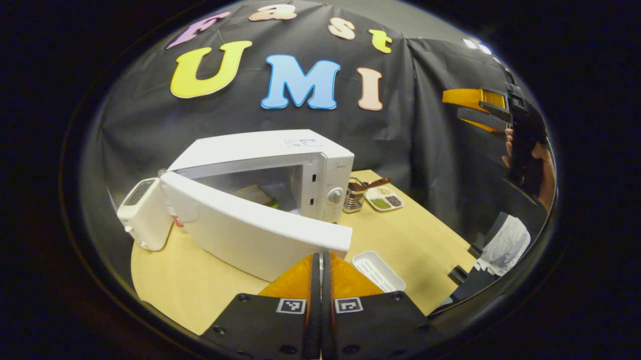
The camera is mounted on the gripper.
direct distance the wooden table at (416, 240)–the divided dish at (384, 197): 0.26 m
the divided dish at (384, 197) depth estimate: 0.66 m
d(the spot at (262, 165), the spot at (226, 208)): 0.19 m
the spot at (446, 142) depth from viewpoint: 0.74 m
